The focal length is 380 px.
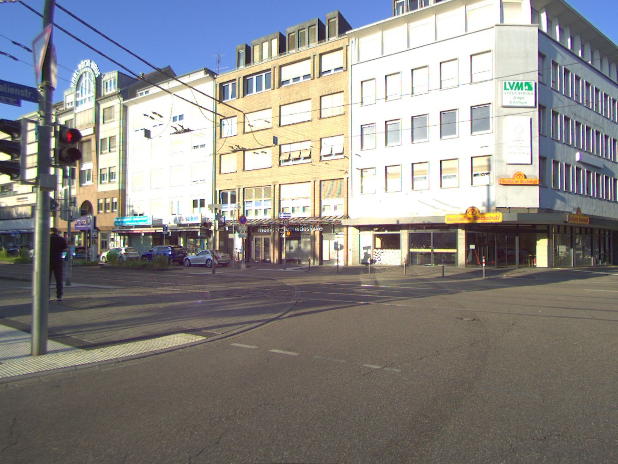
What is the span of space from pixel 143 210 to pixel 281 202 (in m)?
15.2

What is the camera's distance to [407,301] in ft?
30.0

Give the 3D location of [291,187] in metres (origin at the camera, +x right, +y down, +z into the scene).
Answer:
(-1.45, -3.40, 30.49)

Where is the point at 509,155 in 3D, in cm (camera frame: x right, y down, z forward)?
(1184, -437, 2321)

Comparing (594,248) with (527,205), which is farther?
(594,248)

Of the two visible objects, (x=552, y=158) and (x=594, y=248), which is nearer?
(x=552, y=158)

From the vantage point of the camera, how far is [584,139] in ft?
95.2

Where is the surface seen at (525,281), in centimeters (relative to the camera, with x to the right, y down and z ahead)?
(817, 180, 1483)

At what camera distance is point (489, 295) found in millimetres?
10396

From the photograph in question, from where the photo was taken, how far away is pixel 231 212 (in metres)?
33.6

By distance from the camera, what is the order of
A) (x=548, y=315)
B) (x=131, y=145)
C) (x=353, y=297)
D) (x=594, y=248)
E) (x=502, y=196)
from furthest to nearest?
(x=131, y=145), (x=594, y=248), (x=502, y=196), (x=353, y=297), (x=548, y=315)

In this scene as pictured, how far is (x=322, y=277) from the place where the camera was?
15628 mm

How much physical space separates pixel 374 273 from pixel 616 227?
27.7m

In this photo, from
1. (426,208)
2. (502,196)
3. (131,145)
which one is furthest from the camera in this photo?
(131,145)

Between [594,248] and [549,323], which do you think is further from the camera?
[594,248]

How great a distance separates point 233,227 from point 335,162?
10.7m

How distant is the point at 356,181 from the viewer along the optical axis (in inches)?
1089

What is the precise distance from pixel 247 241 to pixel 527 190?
2125 centimetres

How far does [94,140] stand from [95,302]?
41107 mm

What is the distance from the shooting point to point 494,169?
23.3 m

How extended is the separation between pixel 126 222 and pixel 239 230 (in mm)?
18477

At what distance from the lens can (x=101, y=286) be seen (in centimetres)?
1111

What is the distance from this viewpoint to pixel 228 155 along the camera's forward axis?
33.8 metres
